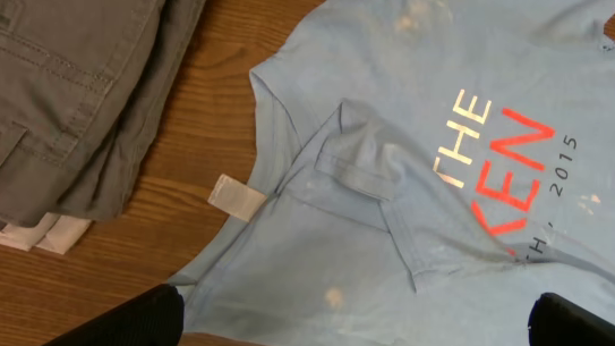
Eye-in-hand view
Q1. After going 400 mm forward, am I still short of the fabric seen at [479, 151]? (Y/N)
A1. N

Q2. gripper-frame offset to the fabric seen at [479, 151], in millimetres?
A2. Right 110 mm / down 56 mm / forward 240 mm

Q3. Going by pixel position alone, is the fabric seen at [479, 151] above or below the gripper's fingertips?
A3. Above

